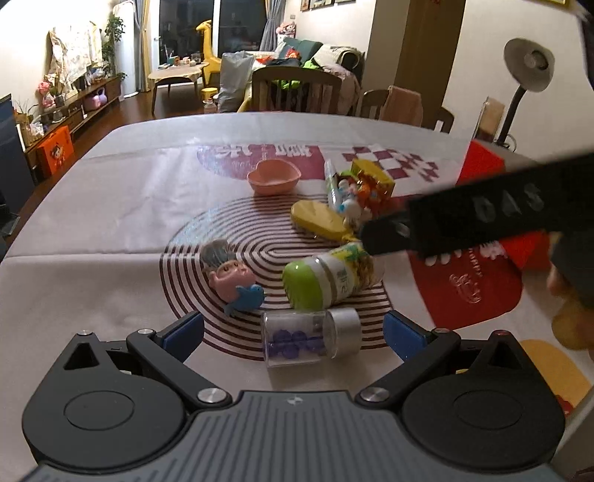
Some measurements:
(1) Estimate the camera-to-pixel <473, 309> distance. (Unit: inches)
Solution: About 9.7 inches.
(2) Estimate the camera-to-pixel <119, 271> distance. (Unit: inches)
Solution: About 9.3 inches.
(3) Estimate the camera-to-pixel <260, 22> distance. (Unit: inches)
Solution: About 135.9 inches.
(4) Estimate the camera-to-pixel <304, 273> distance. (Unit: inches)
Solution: About 8.4 inches.
